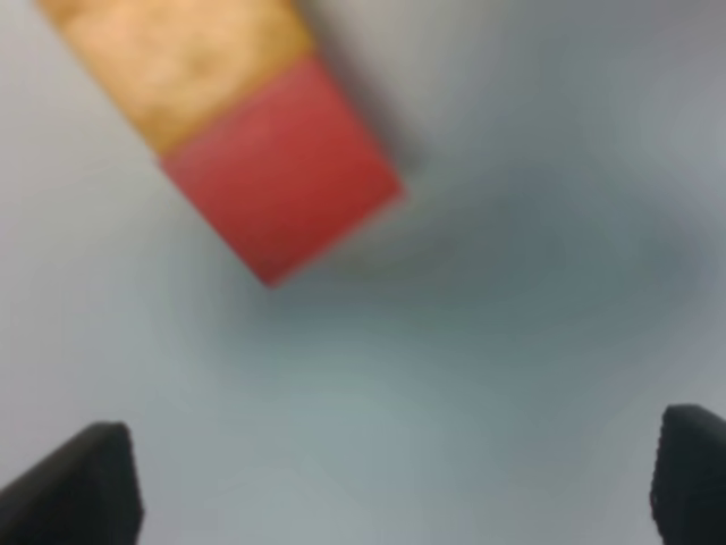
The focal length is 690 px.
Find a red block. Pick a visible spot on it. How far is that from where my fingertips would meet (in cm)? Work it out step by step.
Where the fingertips would meet: pixel (379, 445), depth ≈ 12.0 cm
Red block: pixel (288, 170), depth ≈ 15.8 cm
Ahead = object depth - fingertip depth = 15.8 - 12.0 = 3.8 cm
Right of the fingertips ≈ -2.0 cm
Down from the fingertips ≈ -5.3 cm
Distance = √(ahead² + right² + down²) = √(3.8² + (-2.0)² + (-5.3)²) = 6.8 cm
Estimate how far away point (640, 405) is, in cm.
23.2
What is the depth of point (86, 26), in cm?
14.3
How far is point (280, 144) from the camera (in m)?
0.156
